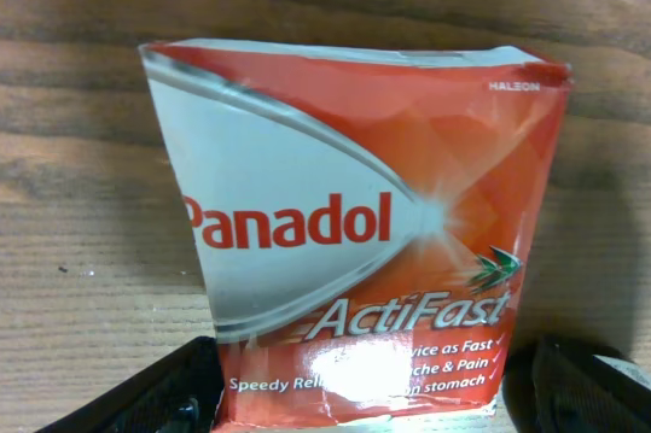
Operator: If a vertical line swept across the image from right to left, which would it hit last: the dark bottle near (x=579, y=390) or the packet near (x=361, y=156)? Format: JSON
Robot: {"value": "the packet"}
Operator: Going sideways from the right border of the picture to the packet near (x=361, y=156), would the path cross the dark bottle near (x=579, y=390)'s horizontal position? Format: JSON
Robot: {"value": "yes"}
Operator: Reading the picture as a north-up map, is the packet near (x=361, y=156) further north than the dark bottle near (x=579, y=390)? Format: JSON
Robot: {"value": "yes"}
